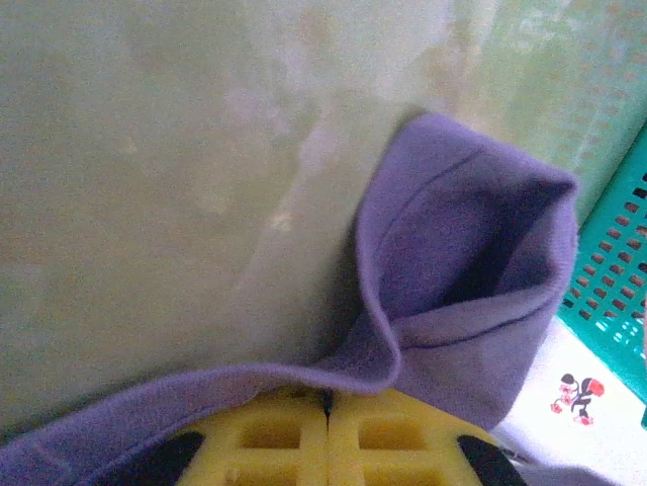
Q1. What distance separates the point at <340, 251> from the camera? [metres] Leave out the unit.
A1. 0.074

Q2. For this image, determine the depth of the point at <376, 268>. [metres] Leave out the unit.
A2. 0.080

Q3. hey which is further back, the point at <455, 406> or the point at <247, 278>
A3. point at <455, 406>

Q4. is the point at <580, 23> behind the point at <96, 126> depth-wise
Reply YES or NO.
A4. YES

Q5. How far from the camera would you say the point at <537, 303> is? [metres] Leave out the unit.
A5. 0.080

